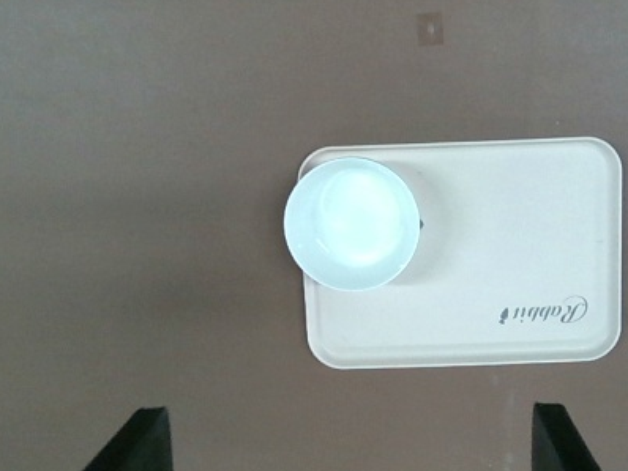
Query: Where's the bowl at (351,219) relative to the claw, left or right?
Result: Easy: left.
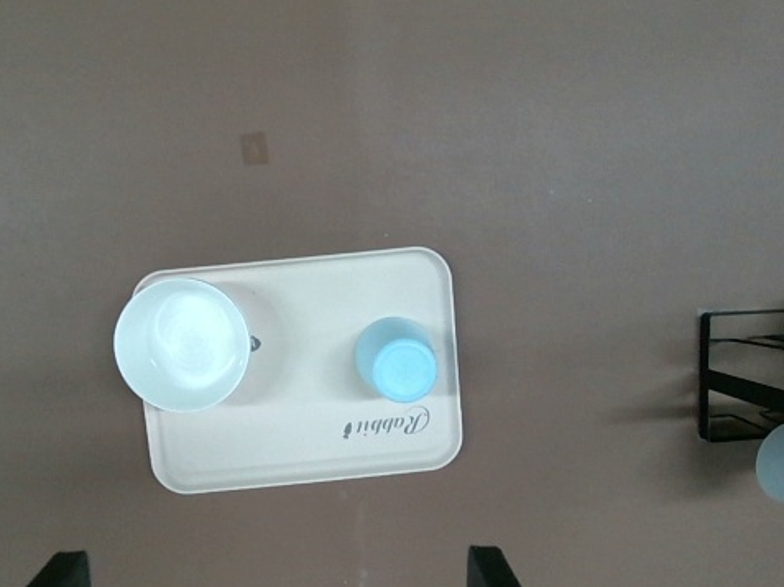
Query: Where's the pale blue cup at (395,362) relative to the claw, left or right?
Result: Easy: right.
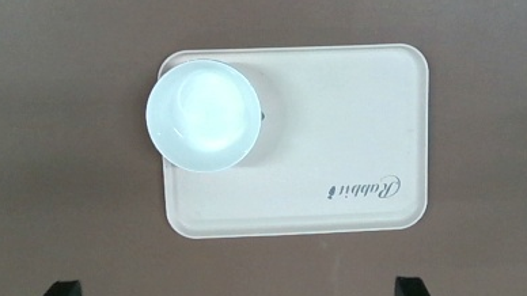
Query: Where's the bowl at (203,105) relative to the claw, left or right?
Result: Easy: left.
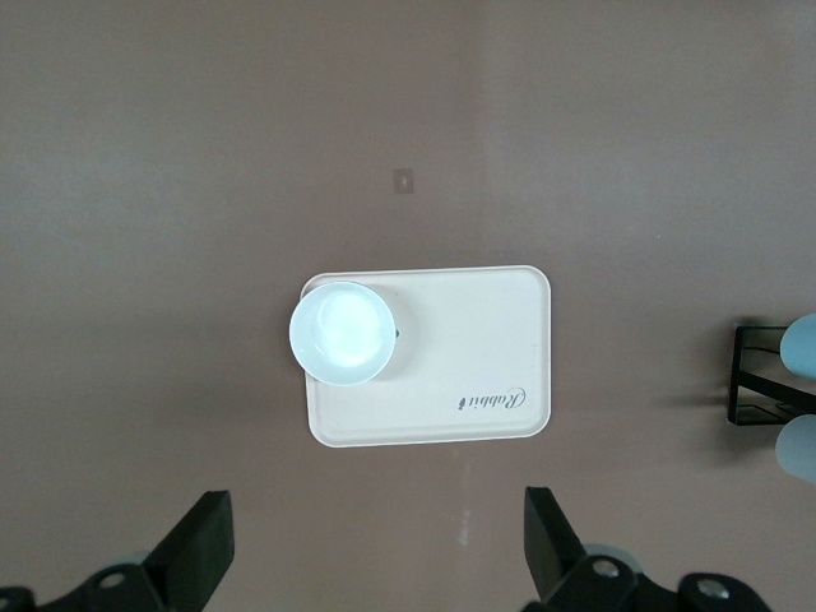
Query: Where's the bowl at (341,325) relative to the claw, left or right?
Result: Easy: left.
